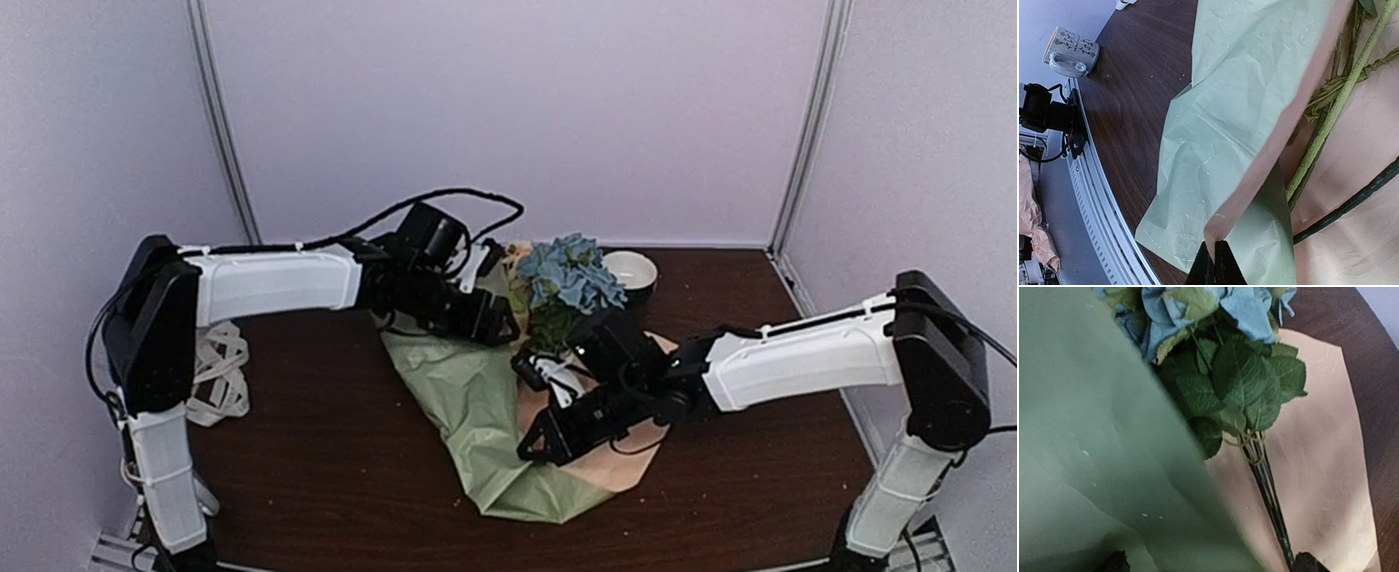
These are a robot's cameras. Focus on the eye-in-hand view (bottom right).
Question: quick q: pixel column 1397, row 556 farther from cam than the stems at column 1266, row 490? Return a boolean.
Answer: True

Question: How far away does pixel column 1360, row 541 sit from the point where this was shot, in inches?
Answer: 10.2 in.

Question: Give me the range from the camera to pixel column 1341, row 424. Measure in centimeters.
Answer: 29.2 cm.

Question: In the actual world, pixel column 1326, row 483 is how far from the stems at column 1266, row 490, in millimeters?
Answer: 87 mm.

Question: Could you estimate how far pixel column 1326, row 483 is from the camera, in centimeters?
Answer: 25.9 cm.

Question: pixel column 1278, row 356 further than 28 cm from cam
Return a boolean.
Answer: False

